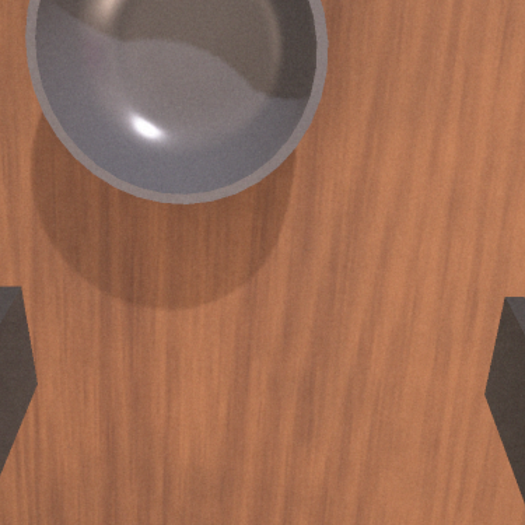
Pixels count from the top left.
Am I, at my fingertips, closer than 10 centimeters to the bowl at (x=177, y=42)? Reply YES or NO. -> NO.
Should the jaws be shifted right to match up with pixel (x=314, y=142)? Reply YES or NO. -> YES.
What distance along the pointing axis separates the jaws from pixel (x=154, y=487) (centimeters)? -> 11.4 centimeters.
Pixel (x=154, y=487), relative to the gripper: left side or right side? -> Left.
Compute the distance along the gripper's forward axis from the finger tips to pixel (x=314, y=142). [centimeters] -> 13.3 centimeters.
